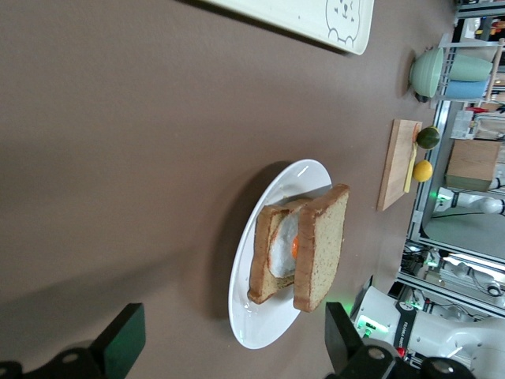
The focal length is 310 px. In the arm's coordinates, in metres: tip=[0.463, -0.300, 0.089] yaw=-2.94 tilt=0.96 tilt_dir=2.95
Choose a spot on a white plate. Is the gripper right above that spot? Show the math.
White plate: at (258, 325)
Spot straight below the gripper: (136, 251)
Error right in the picture ≈ 0.113 m
Error up in the picture ≈ -0.155 m
Picture right, in the arm's axes = (cos(yaw), sin(yaw)) = (cos(-2.94), sin(-2.94)) = (-0.980, -0.200)
Picture up, in the arm's axes = (-sin(yaw), cos(yaw)) = (0.200, -0.980)
Move = error right × picture right + error up × picture up = 0.113 × (-0.980, -0.200) + (-0.155) × (0.200, -0.980) = (-0.142, 0.129) m
Goal = tip + move = (0.463, -0.300) + (-0.142, 0.129) = (0.321, -0.171) m
Length of the move = √((-0.142)² + 0.129²) = 0.192 m
Lined up (within 0.02 m)? 0.192 ≥ 0.02, so no
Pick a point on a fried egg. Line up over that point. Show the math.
Fried egg: at (282, 252)
Spot straight below the gripper: (136, 251)
Error right in the picture ≈ 0.151 m
Error up in the picture ≈ -0.074 m
Picture right, in the arm's axes = (cos(yaw), sin(yaw)) = (cos(-2.94), sin(-2.94)) = (-0.980, -0.200)
Picture up, in the arm's axes = (-sin(yaw), cos(yaw)) = (0.200, -0.980)
Move = error right × picture right + error up × picture up = 0.151 × (-0.980, -0.200) + (-0.074) × (0.200, -0.980) = (-0.163, 0.042) m
Goal = tip + move = (0.463, -0.300) + (-0.163, 0.042) = (0.300, -0.258) m
Length of the move = √((-0.163)² + 0.042²) = 0.168 m
Lined up before moving (within 0.02 m)? 0.168 ≥ 0.02, so no
